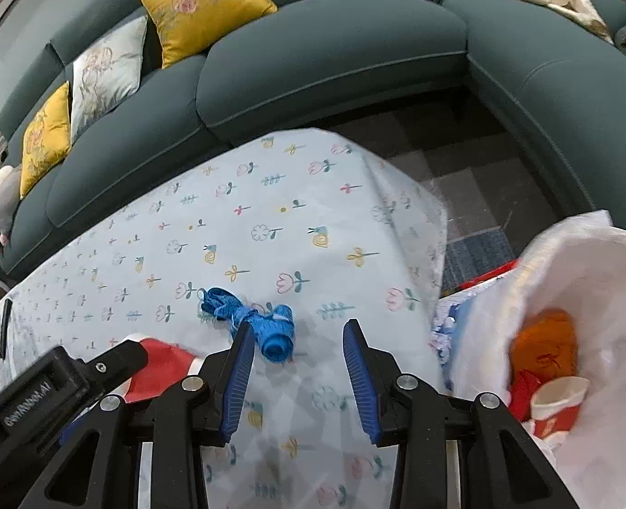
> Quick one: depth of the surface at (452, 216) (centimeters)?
66.1 cm.
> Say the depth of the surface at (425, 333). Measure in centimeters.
16.3 cm.
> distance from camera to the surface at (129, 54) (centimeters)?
64.4 cm.
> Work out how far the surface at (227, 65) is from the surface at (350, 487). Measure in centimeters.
77.5 cm.
